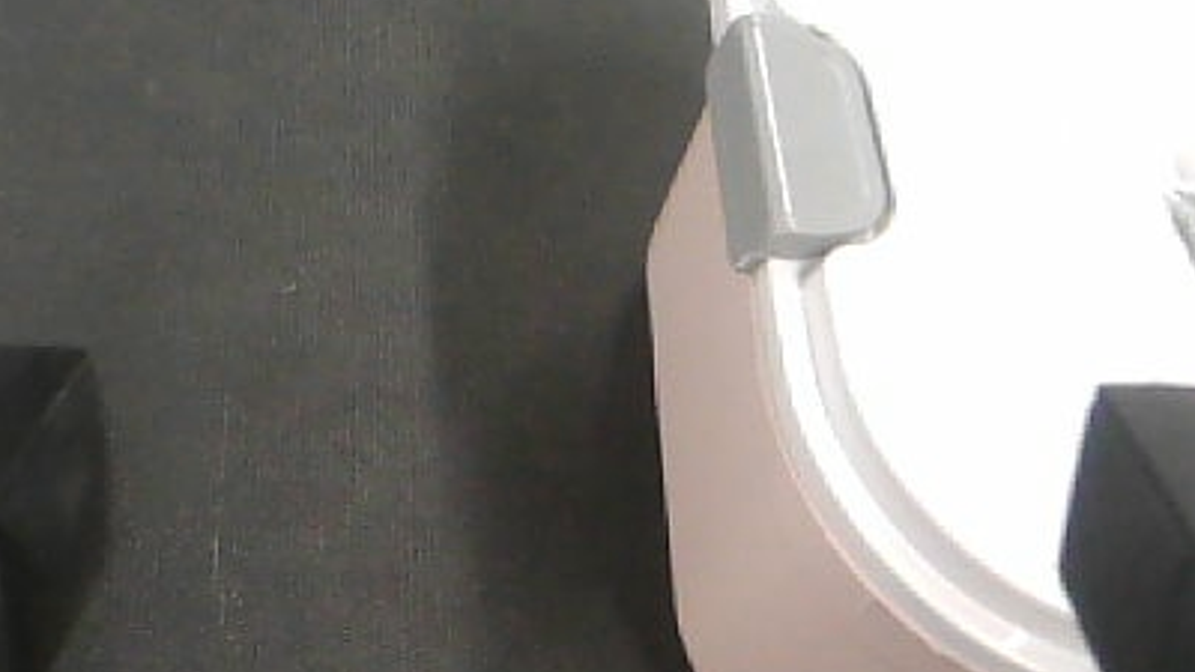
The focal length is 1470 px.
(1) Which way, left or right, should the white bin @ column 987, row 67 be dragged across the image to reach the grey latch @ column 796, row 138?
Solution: left
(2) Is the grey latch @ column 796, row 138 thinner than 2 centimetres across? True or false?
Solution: False.
